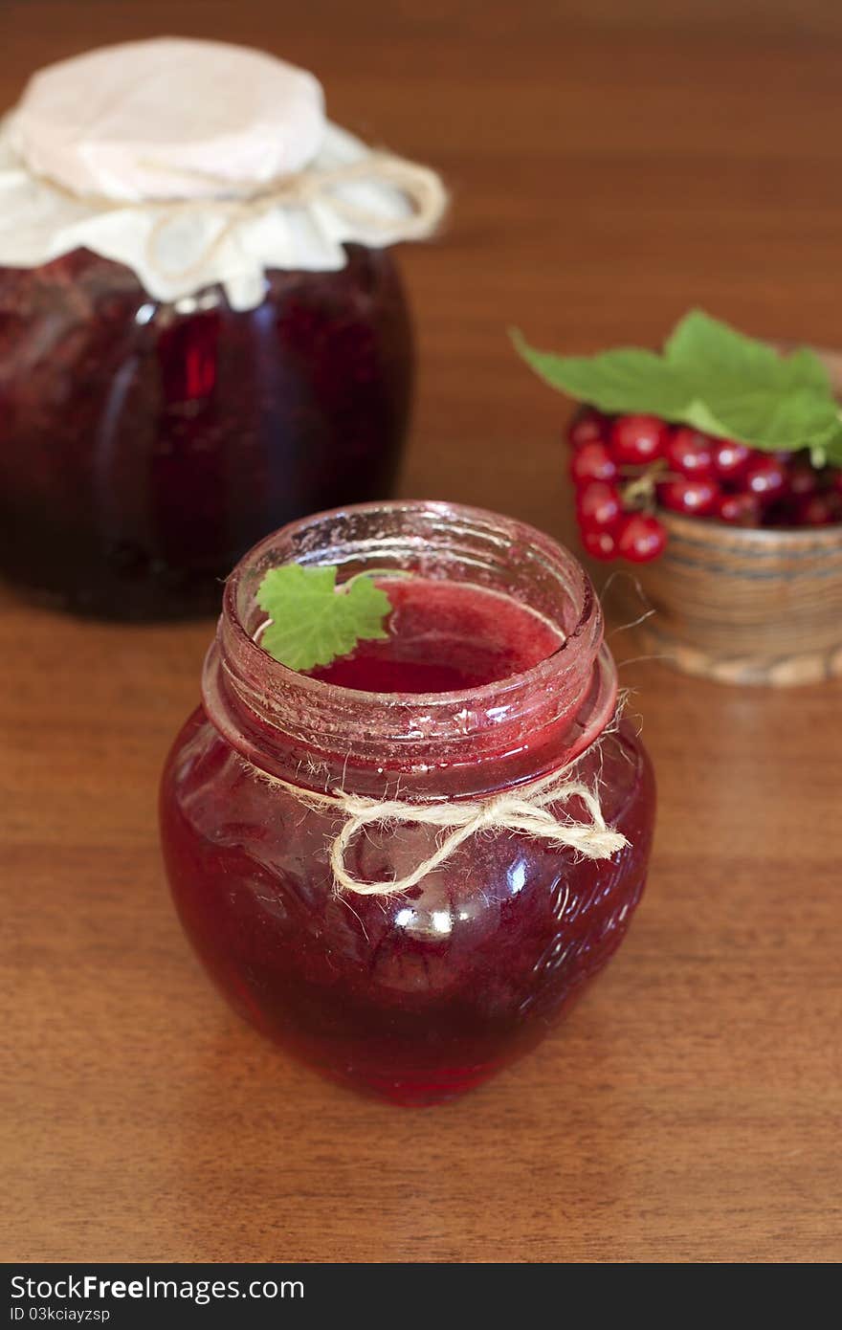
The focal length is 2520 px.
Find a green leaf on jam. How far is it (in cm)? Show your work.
Pixel: (318, 614)
Endpoints: (269, 616), (390, 609)
Size in the image = √((390 − 269)² + (616 − 609)²) = 121 px
Real size ≈ 2.4 cm
Distance from the camera = focal length × real size / size in the image = 2520 × 2.4 / 121 = 50.0 cm
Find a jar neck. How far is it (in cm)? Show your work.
Pixel: (414, 722)
Endpoints: (203, 682), (606, 651)
Size in the image = √((606 − 203)² + (682 − 651)²) = 404 px
Real size ≈ 7.9 cm
Distance from the camera = focal length × real size / size in the image = 2520 × 7.9 / 404 = 49.3 cm
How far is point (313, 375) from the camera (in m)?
0.637
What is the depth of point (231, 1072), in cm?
53.7
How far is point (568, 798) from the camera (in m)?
0.496
